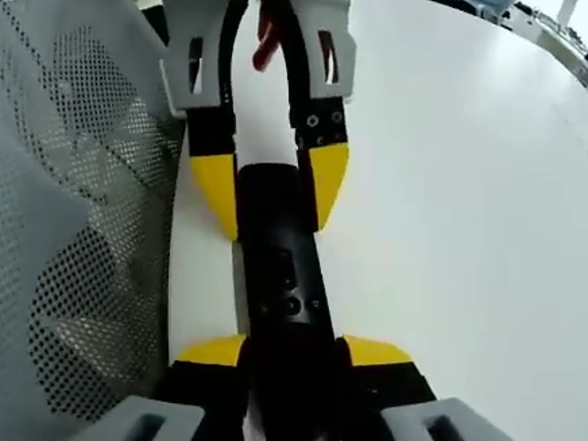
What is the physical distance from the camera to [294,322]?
0.12 m

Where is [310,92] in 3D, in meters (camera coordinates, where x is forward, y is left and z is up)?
(0.120, -0.008, 0.058)

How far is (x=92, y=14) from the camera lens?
121mm

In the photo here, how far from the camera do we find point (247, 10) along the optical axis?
346 mm

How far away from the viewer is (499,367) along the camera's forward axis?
0.396 feet

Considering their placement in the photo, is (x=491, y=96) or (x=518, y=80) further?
(x=518, y=80)

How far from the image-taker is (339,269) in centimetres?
15.1

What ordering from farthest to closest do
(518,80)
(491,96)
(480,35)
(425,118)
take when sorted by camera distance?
(480,35) → (518,80) → (491,96) → (425,118)

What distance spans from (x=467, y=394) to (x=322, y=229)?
131 mm

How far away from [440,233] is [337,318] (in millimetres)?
88

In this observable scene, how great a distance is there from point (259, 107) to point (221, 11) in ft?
0.39

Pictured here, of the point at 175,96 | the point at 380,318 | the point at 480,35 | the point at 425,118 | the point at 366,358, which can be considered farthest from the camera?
the point at 480,35

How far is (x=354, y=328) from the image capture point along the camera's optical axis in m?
0.14

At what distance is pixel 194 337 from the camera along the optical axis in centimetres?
12.7

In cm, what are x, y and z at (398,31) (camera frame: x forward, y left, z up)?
(34.4, -16.1, 28.8)

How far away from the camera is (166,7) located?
0.298 ft

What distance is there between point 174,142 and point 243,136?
61 mm

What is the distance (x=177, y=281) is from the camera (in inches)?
5.56

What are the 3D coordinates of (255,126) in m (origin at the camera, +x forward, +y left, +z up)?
(0.204, 0.029, 0.071)

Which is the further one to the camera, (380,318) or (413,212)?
(413,212)

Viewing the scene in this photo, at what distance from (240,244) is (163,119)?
0.444 ft

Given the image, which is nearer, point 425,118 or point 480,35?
point 425,118

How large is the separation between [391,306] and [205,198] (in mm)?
125
